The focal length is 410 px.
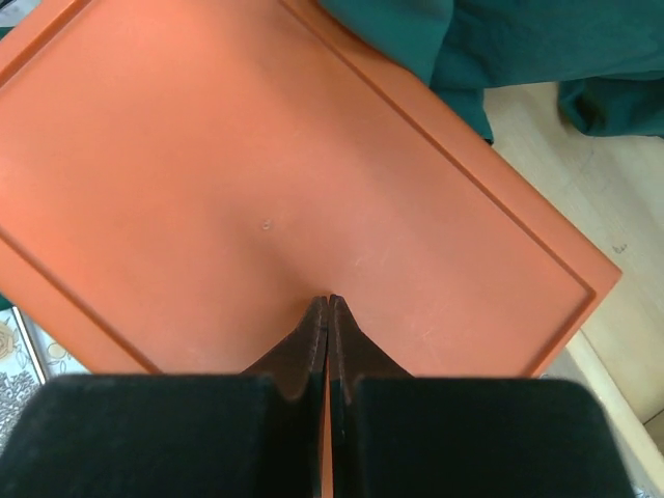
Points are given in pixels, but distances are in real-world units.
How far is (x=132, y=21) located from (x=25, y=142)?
0.193 feet

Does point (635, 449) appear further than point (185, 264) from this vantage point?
Yes

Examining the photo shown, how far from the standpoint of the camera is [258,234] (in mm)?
151

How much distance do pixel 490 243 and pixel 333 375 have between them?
10.0 centimetres

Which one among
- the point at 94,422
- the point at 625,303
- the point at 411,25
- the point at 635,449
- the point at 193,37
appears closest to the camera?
the point at 94,422

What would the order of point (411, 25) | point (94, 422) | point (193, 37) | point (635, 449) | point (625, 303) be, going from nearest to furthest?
point (94, 422) < point (411, 25) < point (193, 37) < point (635, 449) < point (625, 303)

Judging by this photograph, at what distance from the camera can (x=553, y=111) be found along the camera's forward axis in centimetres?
31.1

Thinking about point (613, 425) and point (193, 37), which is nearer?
point (193, 37)

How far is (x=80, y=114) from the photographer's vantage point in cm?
14.7

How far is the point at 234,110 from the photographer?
0.15 metres

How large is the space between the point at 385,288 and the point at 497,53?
0.374 ft

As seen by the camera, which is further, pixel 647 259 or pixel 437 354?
pixel 647 259

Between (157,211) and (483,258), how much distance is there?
123mm

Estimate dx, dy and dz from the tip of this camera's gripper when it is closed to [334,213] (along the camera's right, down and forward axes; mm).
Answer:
(2, -34, 3)

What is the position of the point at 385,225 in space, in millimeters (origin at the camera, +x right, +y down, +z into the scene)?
(20, -11, 154)

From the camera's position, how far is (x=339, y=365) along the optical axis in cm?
8.5

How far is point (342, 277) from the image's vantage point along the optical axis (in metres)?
0.15

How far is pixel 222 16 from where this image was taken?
0.15m

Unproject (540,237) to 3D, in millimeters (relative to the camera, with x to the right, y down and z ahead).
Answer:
(80, -6, 156)

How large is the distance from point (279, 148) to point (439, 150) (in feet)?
0.20

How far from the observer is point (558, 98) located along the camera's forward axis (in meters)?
0.31

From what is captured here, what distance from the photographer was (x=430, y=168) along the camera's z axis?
15.5 centimetres

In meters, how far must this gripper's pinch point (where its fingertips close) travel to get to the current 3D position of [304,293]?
0.01

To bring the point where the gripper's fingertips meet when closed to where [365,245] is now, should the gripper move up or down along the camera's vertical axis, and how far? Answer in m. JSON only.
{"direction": "up", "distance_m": 0.022}

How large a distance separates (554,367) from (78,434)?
12.49 inches

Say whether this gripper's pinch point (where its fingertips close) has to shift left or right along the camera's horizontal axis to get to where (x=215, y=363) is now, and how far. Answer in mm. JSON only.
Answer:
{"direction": "left", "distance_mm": 41}

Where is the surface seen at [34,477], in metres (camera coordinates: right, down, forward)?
(-0.022, 0.017, 0.030)
